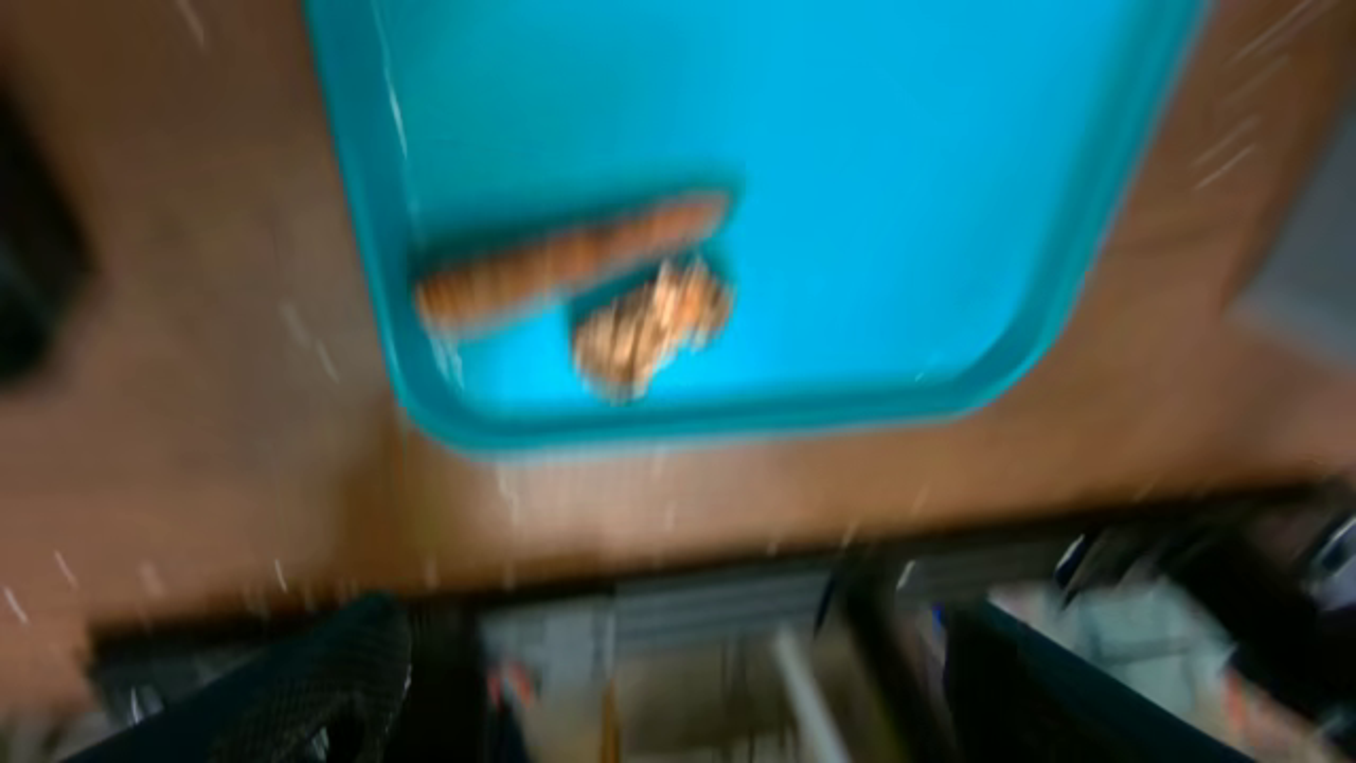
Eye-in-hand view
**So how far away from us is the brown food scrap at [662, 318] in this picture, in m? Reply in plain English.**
From the viewpoint of this photo, the brown food scrap at [662, 318] is 0.274 metres away.

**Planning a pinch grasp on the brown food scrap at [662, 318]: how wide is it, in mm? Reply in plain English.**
The true width of the brown food scrap at [662, 318] is 31 millimetres.

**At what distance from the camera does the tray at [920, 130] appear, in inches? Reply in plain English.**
Relative to the camera, the tray at [920, 130] sits at a depth of 10.7 inches.

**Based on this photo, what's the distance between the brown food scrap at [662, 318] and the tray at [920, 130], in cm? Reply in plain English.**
The direct distance between the brown food scrap at [662, 318] and the tray at [920, 130] works out to 12.6 centimetres.

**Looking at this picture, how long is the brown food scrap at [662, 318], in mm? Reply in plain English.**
At its longest, the brown food scrap at [662, 318] measures roughly 65 millimetres.

